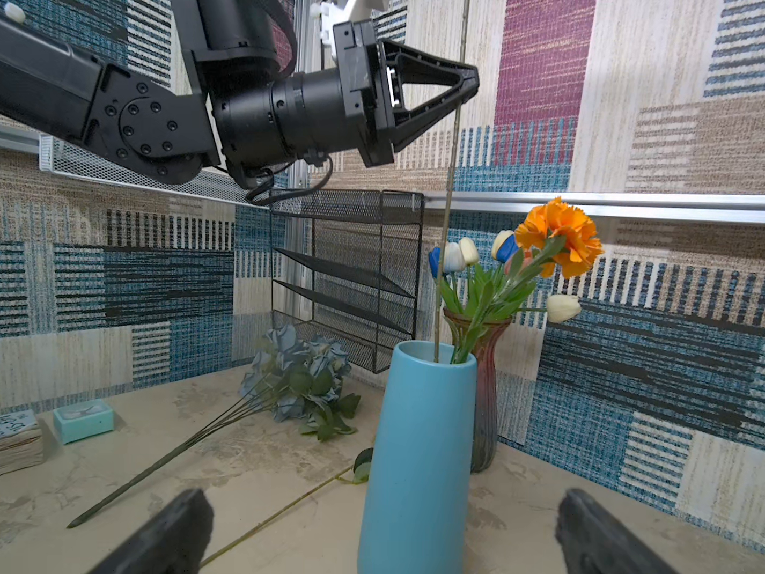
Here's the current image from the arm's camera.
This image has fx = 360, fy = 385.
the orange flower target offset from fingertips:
0.161 m right, then 0.006 m up, then 0.266 m forward
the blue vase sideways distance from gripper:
0.028 m right
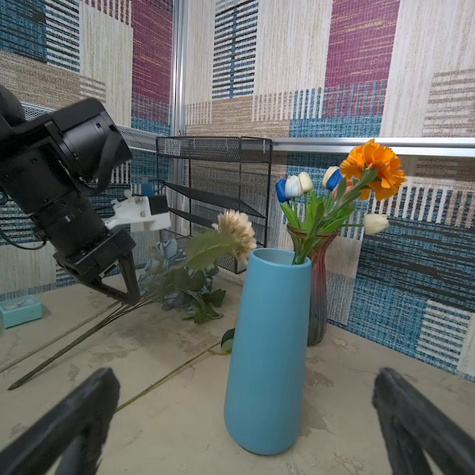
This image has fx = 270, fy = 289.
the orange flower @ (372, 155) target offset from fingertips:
0.156 m right, then 0.022 m up, then 0.262 m forward
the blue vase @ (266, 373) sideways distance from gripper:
0.026 m right
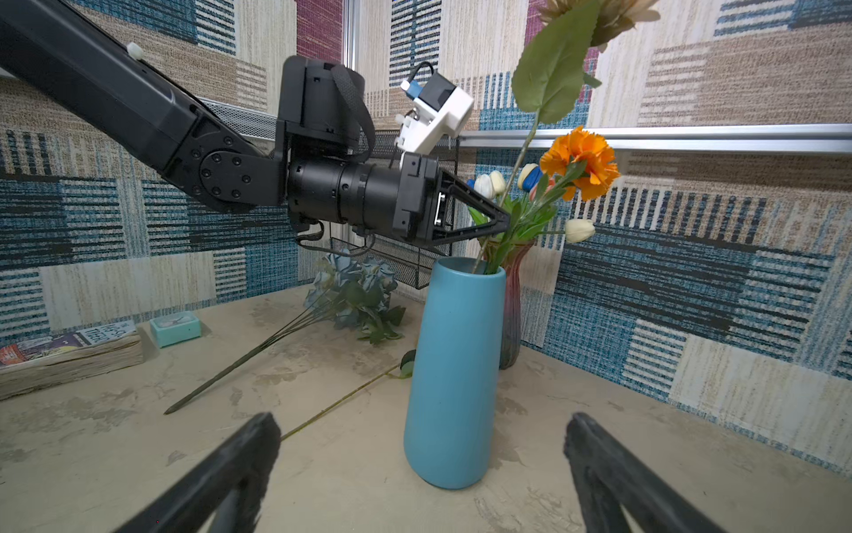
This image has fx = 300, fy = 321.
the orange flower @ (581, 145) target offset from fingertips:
0.160 m right, then 0.052 m up, then 0.247 m forward
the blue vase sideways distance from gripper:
0.033 m right
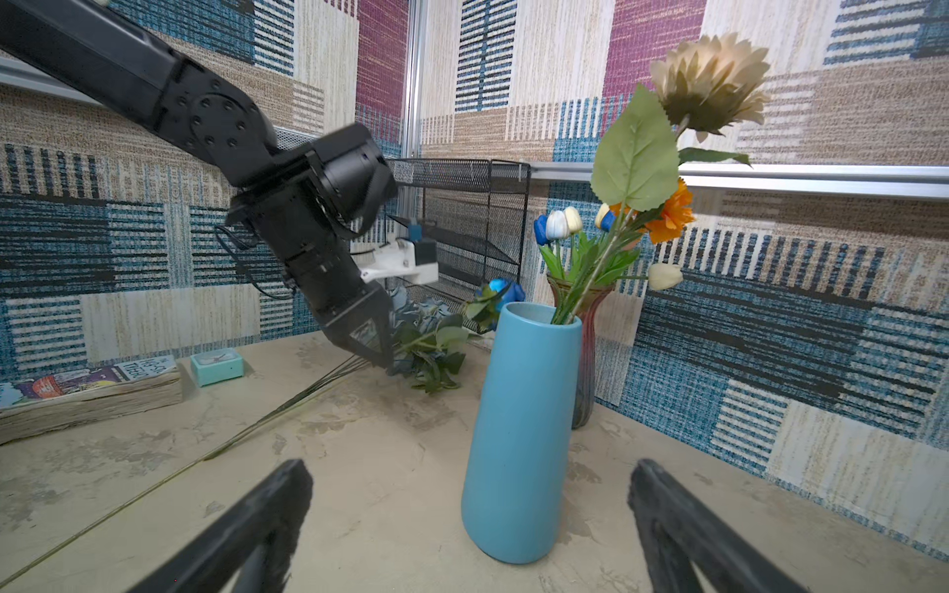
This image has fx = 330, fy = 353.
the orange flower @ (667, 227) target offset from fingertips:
0.178 m right, then 0.003 m up, then 0.223 m forward
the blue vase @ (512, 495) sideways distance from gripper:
0.040 m right
